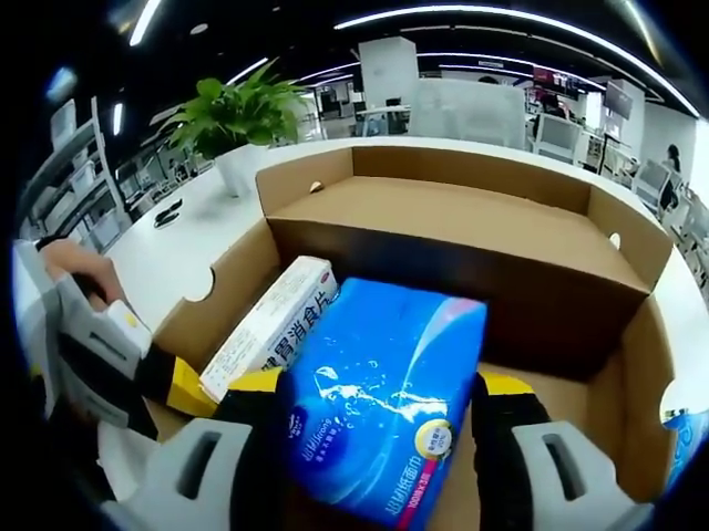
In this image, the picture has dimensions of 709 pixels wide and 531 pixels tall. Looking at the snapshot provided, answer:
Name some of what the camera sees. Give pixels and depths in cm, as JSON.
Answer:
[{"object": "blue tissue pack", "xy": [377, 398], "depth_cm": 9.1}, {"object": "open box", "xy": [465, 221], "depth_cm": 14.3}]

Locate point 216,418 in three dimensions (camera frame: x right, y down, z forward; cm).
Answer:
(-5.4, 5.2, 5.6)

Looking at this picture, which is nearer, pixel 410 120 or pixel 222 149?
pixel 222 149

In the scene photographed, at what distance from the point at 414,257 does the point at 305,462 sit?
0.398 feet

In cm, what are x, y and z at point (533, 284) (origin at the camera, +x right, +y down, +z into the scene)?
(9.0, 0.8, 10.8)

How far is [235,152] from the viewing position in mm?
428

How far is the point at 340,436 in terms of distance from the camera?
0.258ft

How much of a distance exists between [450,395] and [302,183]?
0.205m

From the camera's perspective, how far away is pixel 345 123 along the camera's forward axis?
4480 mm

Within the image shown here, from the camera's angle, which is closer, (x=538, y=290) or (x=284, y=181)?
(x=538, y=290)

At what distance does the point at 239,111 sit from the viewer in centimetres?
38.0

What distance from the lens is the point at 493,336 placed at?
5.61 inches

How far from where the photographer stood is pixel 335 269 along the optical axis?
170 mm

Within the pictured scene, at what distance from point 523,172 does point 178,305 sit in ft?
1.073

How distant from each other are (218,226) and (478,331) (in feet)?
1.618

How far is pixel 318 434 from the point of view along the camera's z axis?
80mm

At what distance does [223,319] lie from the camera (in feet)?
0.477
